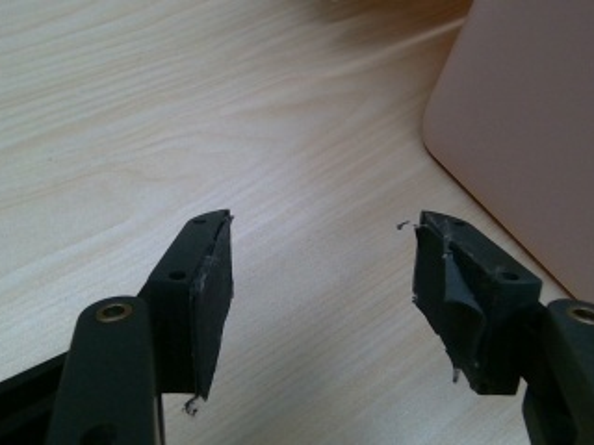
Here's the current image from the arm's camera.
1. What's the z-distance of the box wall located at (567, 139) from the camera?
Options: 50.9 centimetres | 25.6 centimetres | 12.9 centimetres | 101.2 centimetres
12.9 centimetres
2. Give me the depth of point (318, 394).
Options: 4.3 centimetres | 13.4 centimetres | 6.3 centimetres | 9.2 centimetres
13.4 centimetres
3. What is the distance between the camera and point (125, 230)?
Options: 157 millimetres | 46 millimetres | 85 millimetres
157 millimetres
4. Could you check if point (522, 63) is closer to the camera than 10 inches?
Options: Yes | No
Yes
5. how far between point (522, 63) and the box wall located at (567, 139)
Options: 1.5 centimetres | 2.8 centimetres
2.8 centimetres
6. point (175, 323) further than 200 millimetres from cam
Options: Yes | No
No
